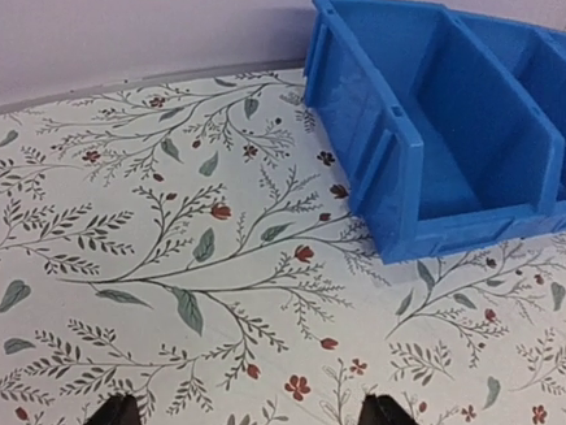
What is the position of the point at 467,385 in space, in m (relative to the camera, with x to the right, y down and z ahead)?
(0.139, 0.129, 0.296)

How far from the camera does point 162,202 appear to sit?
348 mm

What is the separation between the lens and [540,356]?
0.32 m

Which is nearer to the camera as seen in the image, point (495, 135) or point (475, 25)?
point (495, 135)

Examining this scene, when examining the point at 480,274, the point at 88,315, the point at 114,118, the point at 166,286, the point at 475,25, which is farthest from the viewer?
the point at 475,25

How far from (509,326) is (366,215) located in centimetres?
15.6

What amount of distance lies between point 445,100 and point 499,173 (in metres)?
0.10

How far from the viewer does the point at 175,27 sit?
42.7cm

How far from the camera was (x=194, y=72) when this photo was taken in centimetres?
47.1

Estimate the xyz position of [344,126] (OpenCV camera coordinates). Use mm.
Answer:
(54, -74, 379)

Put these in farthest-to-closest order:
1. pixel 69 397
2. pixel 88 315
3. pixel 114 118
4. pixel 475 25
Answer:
pixel 475 25
pixel 114 118
pixel 88 315
pixel 69 397

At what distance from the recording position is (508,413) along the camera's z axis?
0.935ft

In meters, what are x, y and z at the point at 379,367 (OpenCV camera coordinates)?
(0.069, 0.109, 0.295)

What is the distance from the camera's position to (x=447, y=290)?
34.3cm

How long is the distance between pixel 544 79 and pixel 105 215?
501mm

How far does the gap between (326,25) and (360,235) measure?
0.595 ft

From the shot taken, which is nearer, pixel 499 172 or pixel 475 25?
pixel 499 172

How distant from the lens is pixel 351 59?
13.21 inches

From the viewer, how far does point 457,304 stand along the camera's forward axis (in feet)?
1.10

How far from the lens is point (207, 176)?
14.60 inches

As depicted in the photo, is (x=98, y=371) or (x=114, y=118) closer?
(x=98, y=371)

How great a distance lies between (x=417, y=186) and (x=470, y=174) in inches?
6.38

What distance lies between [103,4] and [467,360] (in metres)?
0.45
